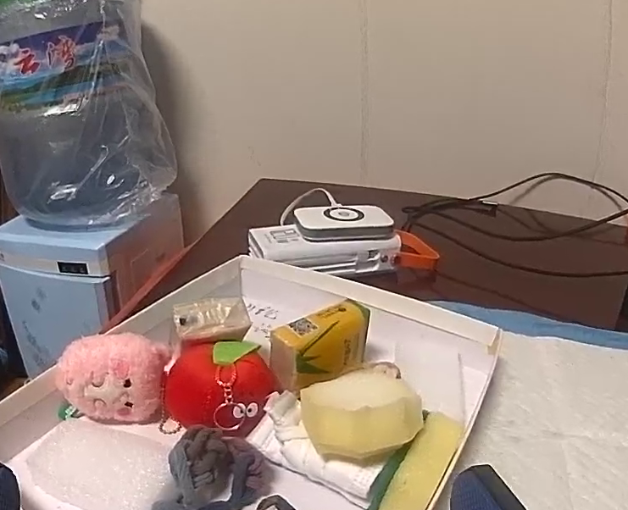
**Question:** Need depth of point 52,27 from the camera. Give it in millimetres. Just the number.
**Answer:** 616

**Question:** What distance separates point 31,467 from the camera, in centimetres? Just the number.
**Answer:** 26.2

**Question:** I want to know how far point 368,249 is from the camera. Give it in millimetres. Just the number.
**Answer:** 525

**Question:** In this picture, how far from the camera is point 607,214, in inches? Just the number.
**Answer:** 31.1

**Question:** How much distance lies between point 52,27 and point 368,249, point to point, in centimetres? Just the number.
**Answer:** 52.5

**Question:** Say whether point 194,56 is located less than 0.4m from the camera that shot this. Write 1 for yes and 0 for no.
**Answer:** 0

